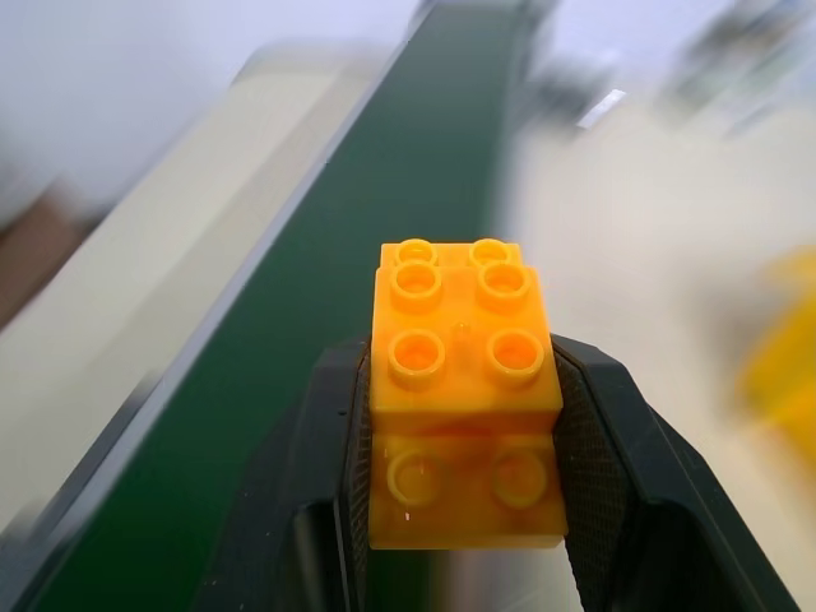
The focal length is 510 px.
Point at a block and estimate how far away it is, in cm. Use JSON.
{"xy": [464, 389], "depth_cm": 8.2}
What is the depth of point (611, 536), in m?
0.063
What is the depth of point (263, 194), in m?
0.343
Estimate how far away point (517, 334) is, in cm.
8.5
